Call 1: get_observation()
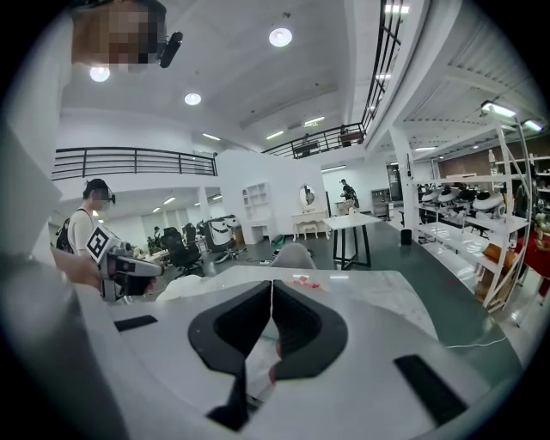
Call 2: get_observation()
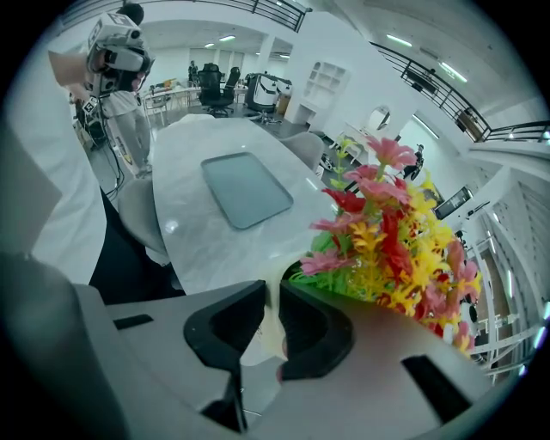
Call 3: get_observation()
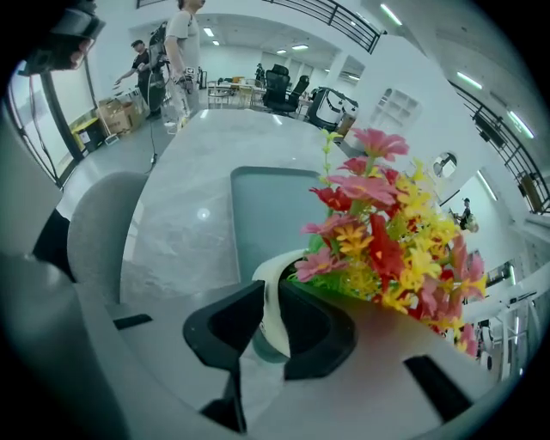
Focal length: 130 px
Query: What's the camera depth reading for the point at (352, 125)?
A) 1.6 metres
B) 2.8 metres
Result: B)
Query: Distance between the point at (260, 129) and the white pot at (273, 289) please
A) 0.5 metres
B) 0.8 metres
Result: A)
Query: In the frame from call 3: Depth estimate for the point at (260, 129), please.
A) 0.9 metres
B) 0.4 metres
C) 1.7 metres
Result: B)
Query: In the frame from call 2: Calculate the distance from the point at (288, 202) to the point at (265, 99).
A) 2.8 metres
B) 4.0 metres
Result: B)
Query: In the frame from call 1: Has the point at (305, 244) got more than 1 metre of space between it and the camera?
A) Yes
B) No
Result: A)
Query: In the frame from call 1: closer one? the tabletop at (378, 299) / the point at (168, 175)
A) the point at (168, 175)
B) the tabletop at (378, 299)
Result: B)
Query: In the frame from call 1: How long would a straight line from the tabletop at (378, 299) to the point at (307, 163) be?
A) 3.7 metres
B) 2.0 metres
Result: A)
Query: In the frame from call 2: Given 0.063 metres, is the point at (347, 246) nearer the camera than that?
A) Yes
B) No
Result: B)
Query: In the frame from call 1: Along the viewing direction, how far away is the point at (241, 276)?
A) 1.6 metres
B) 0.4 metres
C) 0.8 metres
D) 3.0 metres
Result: C)
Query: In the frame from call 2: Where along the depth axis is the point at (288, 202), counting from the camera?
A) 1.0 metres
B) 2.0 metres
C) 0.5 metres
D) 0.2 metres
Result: C)
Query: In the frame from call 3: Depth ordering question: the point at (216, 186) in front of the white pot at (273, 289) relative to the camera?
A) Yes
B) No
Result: B)
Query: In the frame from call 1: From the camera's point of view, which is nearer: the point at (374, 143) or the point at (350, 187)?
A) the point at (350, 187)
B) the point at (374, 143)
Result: B)
